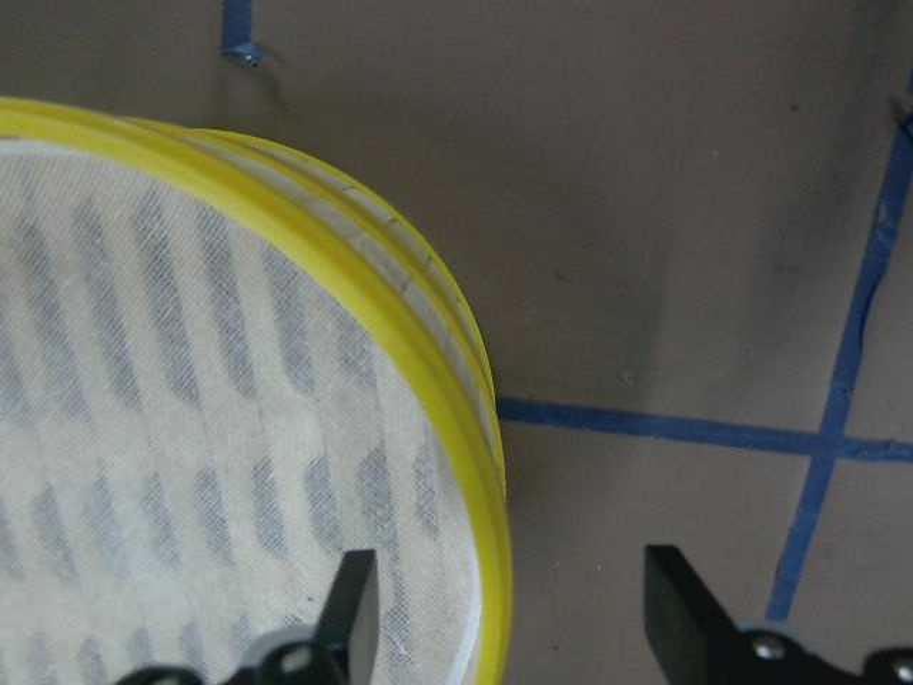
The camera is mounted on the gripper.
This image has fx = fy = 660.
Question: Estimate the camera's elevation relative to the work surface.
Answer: 0.253 metres

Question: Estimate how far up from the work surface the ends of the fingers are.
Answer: 0.112 metres

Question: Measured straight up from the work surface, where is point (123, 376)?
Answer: 0.089 metres

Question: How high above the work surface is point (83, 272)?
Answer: 0.091 metres

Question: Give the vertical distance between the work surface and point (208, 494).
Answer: 0.087 metres

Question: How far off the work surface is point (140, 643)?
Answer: 0.088 metres

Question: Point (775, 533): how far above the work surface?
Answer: 0.000 metres

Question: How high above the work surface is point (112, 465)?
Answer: 0.088 metres

